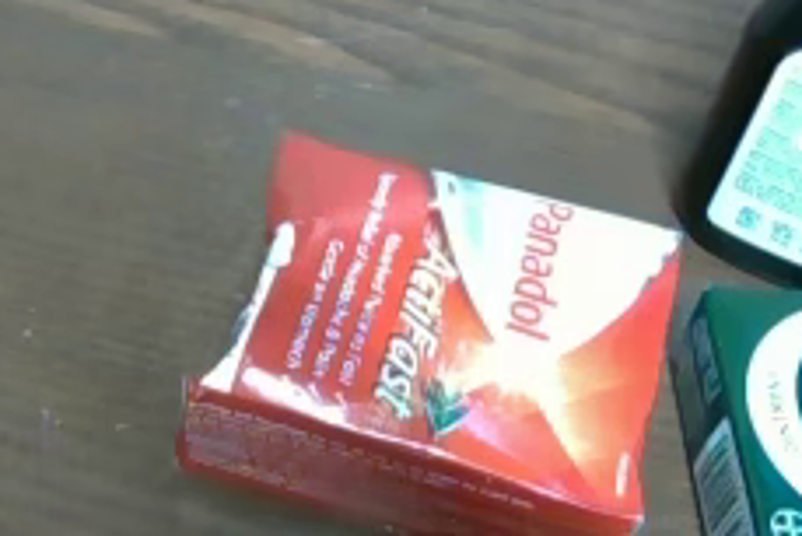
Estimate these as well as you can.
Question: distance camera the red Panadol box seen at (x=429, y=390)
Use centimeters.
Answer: It's 20.6 cm away.

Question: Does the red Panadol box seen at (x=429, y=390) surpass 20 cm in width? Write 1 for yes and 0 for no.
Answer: 0

